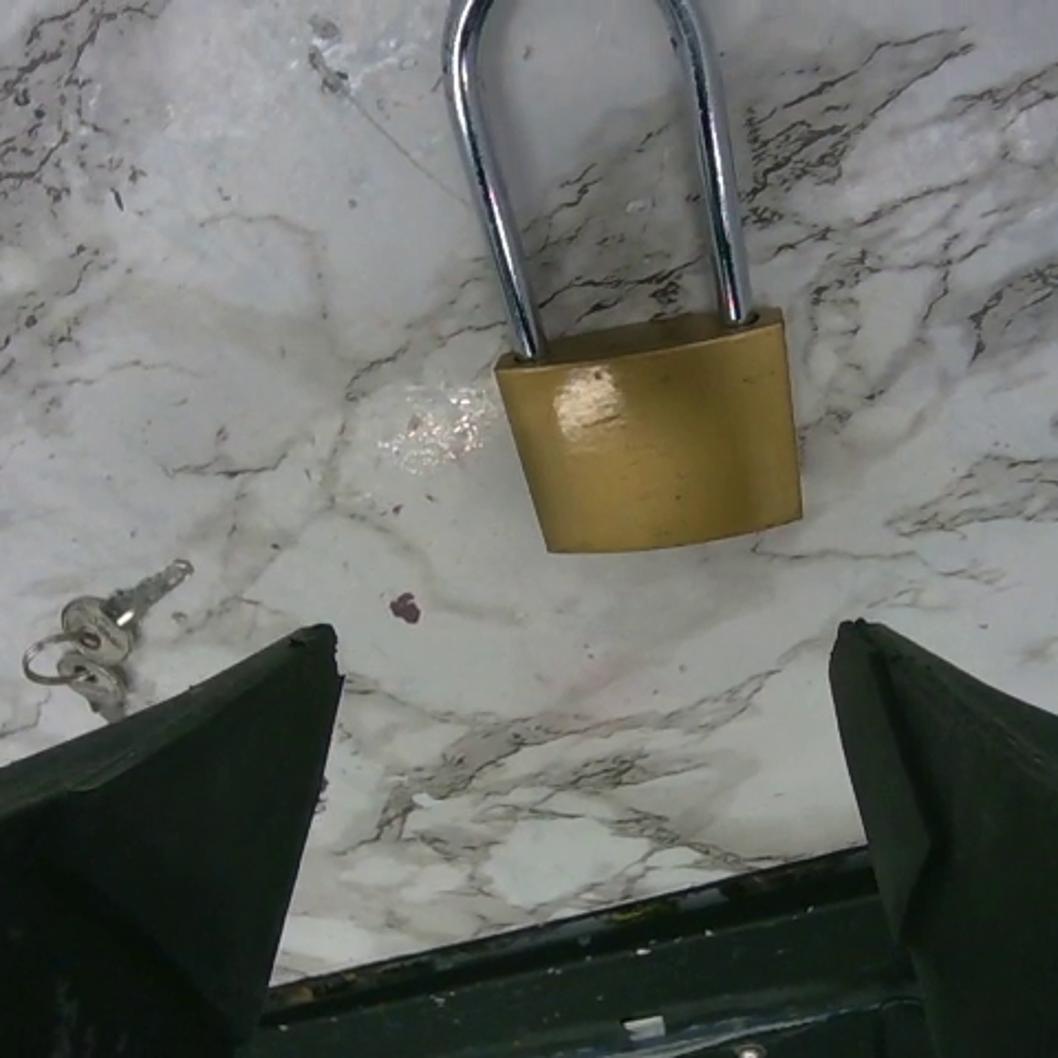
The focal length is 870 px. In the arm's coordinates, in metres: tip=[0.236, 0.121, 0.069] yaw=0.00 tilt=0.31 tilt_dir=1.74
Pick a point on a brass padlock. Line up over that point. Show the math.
Brass padlock: pixel (653, 428)
Where the gripper would land: (607, 520)
Offset right in the picture ≈ 0.010 m
Offset up in the picture ≈ 0.022 m
Picture right, in the arm's axes = (cos(yaw), sin(yaw)) = (cos(0.00), sin(0.00)) = (1.000, 0.000)
Picture up, in the arm's axes = (-sin(yaw), cos(yaw)) = (0.000, 1.000)
Move = offset right · picture right + offset up · picture up = 0.010 · (1.000, 0.000) + 0.022 · (0.000, 1.000) = (0.010, 0.022) m
Target = tip + move = (0.236, 0.121) + (0.010, 0.022) = (0.246, 0.143) m
Length of the move = √(0.010² + 0.022²) = 0.024 m
Lined up before the move (within 0.02 m)? 0.024 ≥ 0.02, so no
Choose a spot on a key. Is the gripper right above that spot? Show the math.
Key: pixel (100, 627)
Where the gripper would land: (607, 520)
Offset right in the picture ≈ -0.136 m
Offset up in the picture ≈ -0.042 m
Picture right, in the arm's axes = (cos(yaw), sin(yaw)) = (cos(0.00), sin(0.00)) = (1.000, 0.000)
Picture up, in the arm's axes = (-sin(yaw), cos(yaw)) = (0.000, 1.000)
Move = offset right · picture right + offset up · picture up = -0.136 · (1.000, 0.000) + (-0.042) · (0.000, 1.000) = (-0.136, -0.042) m
Target = tip + move = (0.236, 0.121) + (-0.136, -0.042) = (0.100, 0.079) m
Length of the move = √((-0.136)² + (-0.042)²) = 0.142 m
Lined up (within 0.02 m)? 0.142 ≥ 0.02, so no
